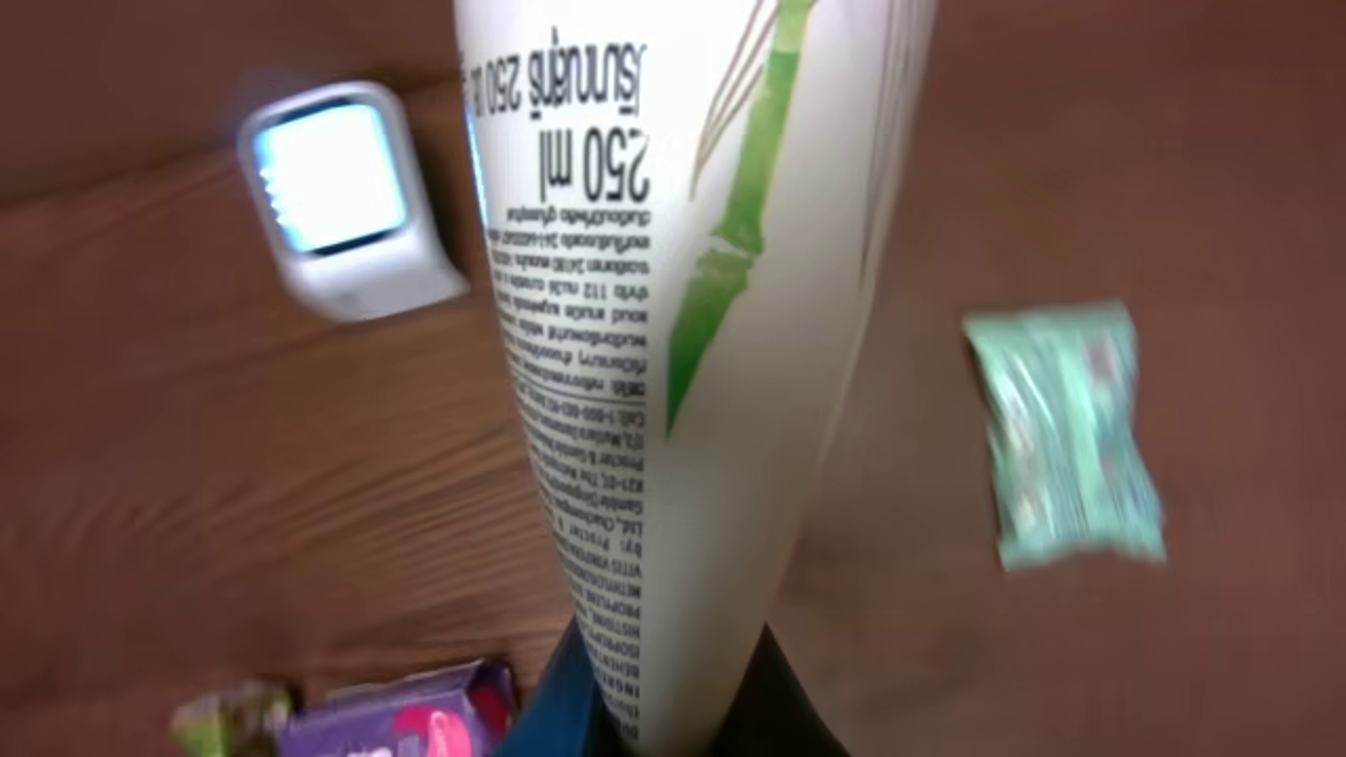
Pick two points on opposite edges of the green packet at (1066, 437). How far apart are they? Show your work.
Real size ≈ 13.6 cm
Endpoints: (1047, 309), (1083, 550)
Size in pixels = √((1083 - 1047)² + (550 - 309)²) = 244 px
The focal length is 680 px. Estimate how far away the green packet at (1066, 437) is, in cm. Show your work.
Distance from the camera = focal length · real size / size in pixels = 680 · 13.6 / 244 = 37.9 cm
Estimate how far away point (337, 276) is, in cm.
40.6
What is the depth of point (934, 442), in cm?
39.4
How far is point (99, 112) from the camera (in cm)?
46.4
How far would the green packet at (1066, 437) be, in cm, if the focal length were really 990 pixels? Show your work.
Distance from the camera = focal length · real size / size in pixels = 990 · 13.6 / 244 = 55.2 cm
